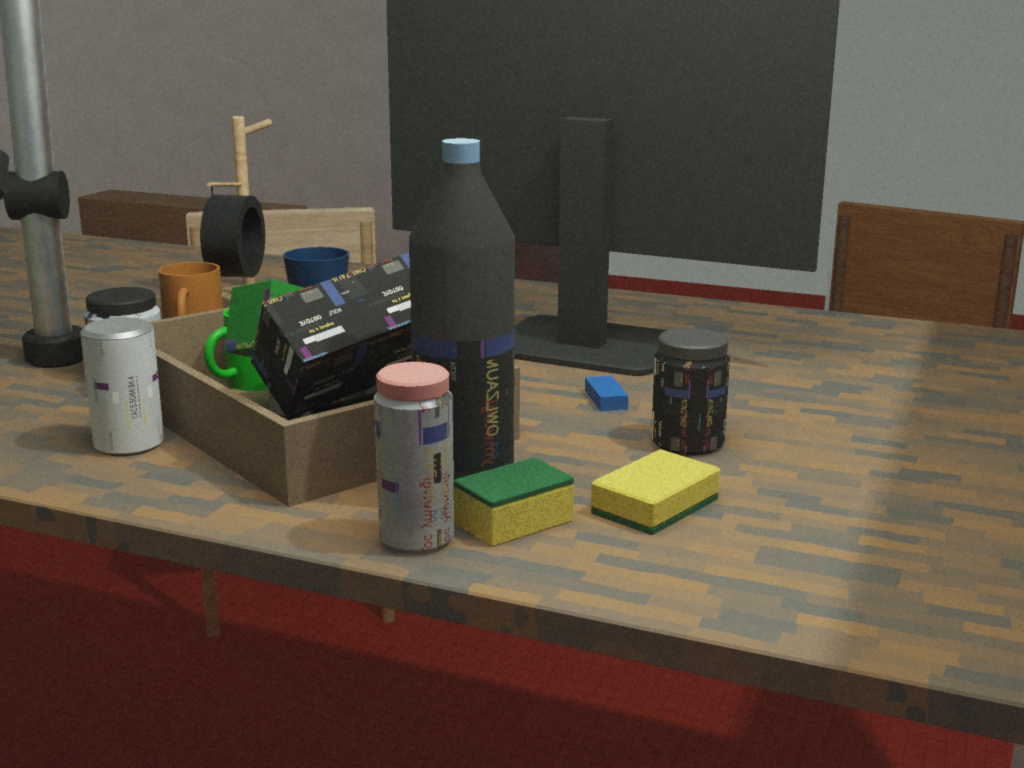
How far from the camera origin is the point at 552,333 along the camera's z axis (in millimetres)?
1533

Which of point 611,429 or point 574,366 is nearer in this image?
point 611,429

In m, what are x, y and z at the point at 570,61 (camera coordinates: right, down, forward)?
(0.068, -0.373, 1.409)

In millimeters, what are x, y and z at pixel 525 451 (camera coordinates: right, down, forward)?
(13, 65, 1183)

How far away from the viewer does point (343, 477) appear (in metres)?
1.088

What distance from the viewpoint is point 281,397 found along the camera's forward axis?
1.113 metres

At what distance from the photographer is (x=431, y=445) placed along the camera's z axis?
94.3 centimetres

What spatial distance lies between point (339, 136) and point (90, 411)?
447.0 cm

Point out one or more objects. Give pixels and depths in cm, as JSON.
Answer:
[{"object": "can", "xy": [122, 386], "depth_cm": 114.2}]

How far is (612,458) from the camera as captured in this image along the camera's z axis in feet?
3.828

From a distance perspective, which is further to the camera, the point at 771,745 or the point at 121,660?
the point at 121,660

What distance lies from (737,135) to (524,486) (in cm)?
55.7

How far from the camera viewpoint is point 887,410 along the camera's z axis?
1.298 m

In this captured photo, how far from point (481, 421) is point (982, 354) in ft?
2.507

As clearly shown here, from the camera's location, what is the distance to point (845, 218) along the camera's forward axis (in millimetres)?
2884

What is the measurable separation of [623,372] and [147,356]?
1.763 ft

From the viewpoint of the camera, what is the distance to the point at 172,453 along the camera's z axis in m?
1.175

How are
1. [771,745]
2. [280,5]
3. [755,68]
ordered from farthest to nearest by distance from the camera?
1. [280,5]
2. [771,745]
3. [755,68]
